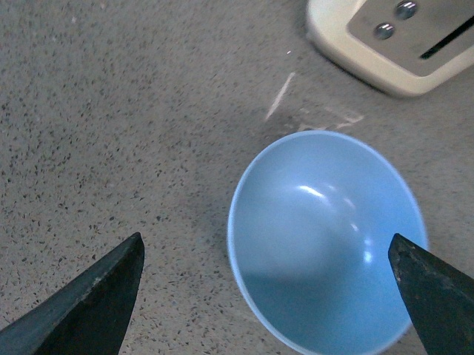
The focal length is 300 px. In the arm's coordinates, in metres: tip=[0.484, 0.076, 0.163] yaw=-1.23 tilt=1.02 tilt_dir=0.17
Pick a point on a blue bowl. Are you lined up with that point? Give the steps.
Blue bowl: pixel (321, 203)
Spot straight below the gripper: (198, 286)
Offset right in the image ≈ 0.089 m
Offset up in the image ≈ 0.065 m
Image right, in the arm's axes = (cos(yaw), sin(yaw)) = (cos(-1.23), sin(-1.23)) = (0.334, -0.942)
Image up, in the arm's axes = (-sin(yaw), cos(yaw)) = (0.942, 0.334)
Move = offset right × image right + offset up × image up = 0.089 × (0.334, -0.942) + 0.065 × (0.942, 0.334) = (0.091, -0.062) m
New position = tip + move = (0.484, 0.076) + (0.091, -0.062) = (0.575, 0.014) m
Length of the move = √(0.091² + (-0.062)²) = 0.110 m
Lined up (within 0.02 m)? 0.110 ≥ 0.02, so no
